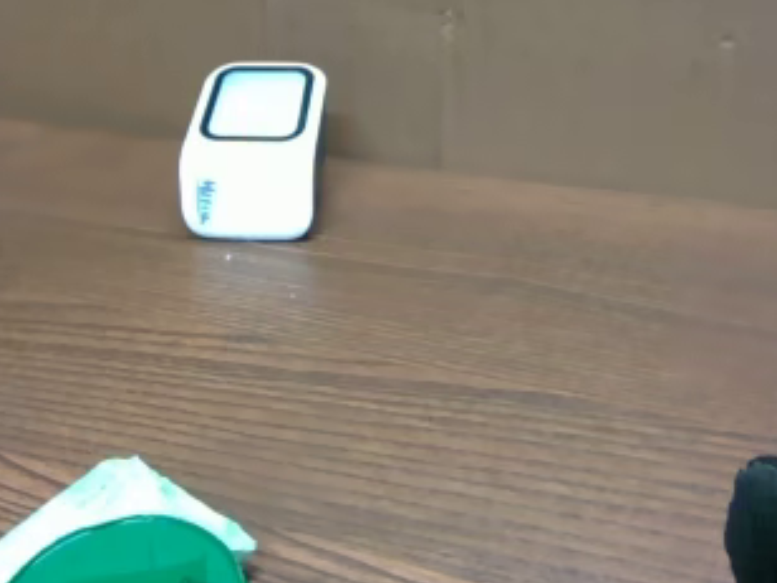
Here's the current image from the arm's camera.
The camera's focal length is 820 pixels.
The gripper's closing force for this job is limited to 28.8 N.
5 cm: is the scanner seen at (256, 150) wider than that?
Yes

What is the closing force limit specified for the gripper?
The gripper's closing force is limited to 28.8 N.

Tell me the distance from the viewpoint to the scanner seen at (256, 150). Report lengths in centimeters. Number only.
53.4

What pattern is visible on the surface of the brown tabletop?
Wood grain

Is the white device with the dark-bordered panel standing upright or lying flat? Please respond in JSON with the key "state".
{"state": "upright"}

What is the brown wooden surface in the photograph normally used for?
Supporting objects

